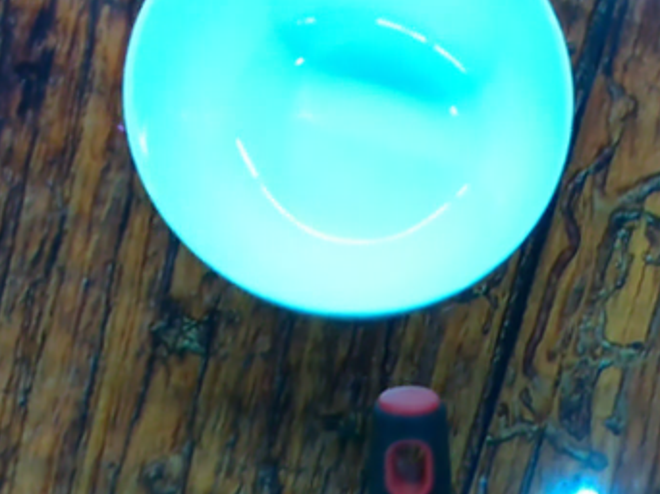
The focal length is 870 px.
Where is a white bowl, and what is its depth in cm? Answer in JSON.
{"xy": [350, 99], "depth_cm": 36.7}
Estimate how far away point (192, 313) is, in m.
0.368
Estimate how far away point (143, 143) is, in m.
0.301
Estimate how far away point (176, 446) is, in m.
0.364
